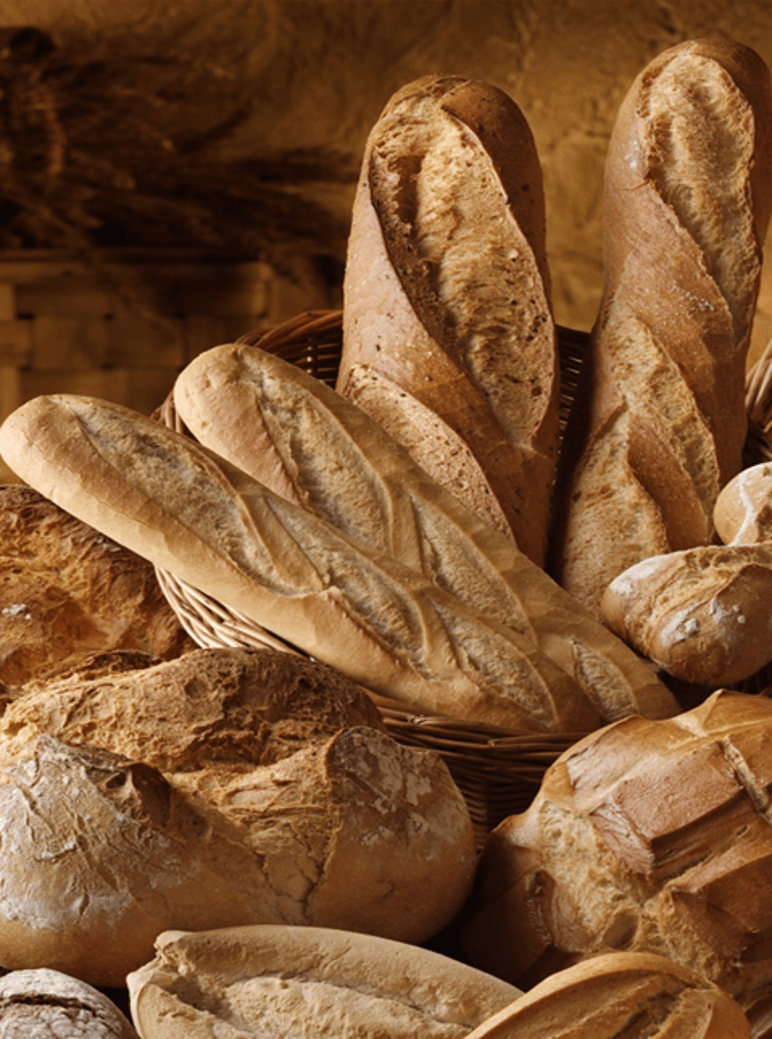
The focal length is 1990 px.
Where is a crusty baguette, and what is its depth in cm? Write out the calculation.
Pixel: (397, 509)
Opposite edges: (194, 363), (672, 712)
Span in the image = √((672 − 194)² + (712 − 363)²) = 592 px
True span ≈ 34.0 cm
Depth = focal length × true span ÷ span in the image = 1990 × 34.0 ÷ 592 = 114.3 cm
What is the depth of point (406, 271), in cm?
124.4
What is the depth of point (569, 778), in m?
0.87
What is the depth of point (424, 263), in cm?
125.5
